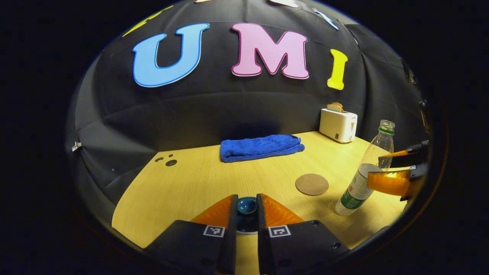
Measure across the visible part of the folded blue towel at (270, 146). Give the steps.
Physical size ≈ 34.4 cm
Edges: (219, 152), (300, 143)
Size in the image = sqrt((300 - 219)^2 + (152 - 143)^2) = 81 px
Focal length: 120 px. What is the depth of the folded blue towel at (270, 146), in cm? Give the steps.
Distance from the camera = focal length * physical size / size in the image = 120 * 34.4 / 81 = 51.0 cm
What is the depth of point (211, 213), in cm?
9.0
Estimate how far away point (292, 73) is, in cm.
44.5
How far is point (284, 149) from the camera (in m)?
0.501
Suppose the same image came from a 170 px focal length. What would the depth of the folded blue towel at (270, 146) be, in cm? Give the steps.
Distance from the camera = focal length * physical size / size in the image = 170 * 34.4 / 81 = 72.2 cm
